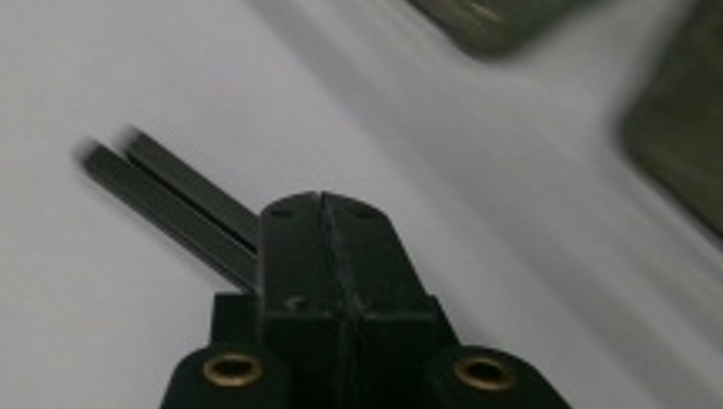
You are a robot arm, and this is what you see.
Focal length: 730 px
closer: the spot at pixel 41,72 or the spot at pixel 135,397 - the spot at pixel 135,397
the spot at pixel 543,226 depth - 14.6 centimeters
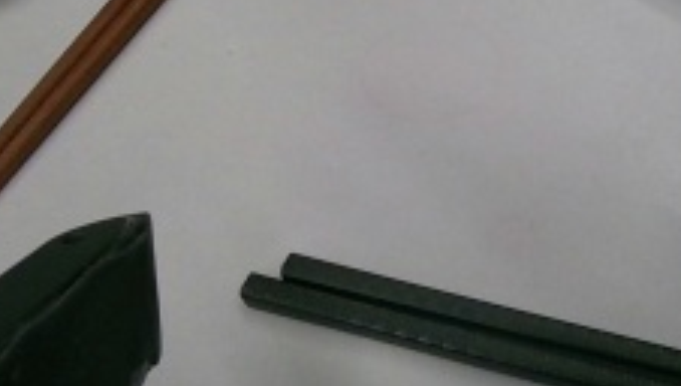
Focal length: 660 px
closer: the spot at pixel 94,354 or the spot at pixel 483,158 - the spot at pixel 94,354
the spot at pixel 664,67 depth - 16.6 centimeters
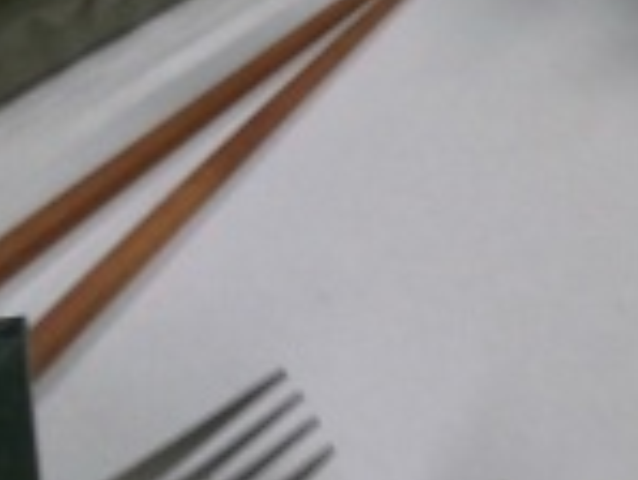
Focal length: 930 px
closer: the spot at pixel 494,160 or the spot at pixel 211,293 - the spot at pixel 211,293
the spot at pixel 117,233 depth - 19.9 centimeters
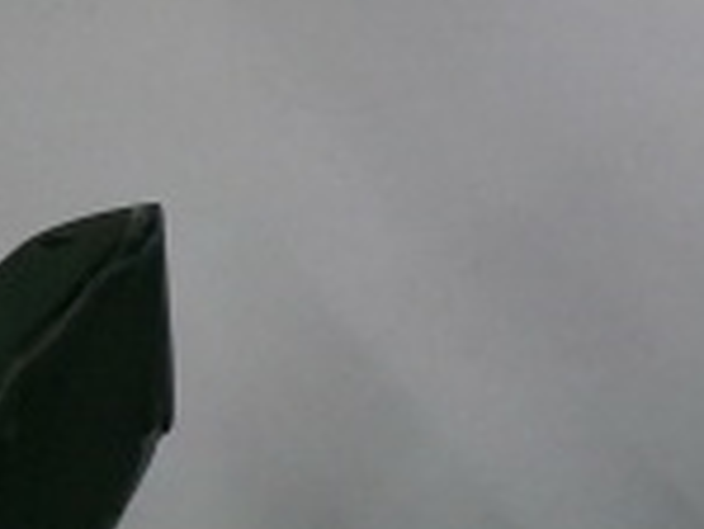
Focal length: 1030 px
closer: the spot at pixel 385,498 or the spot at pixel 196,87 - the spot at pixel 385,498
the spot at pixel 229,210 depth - 16.9 centimeters
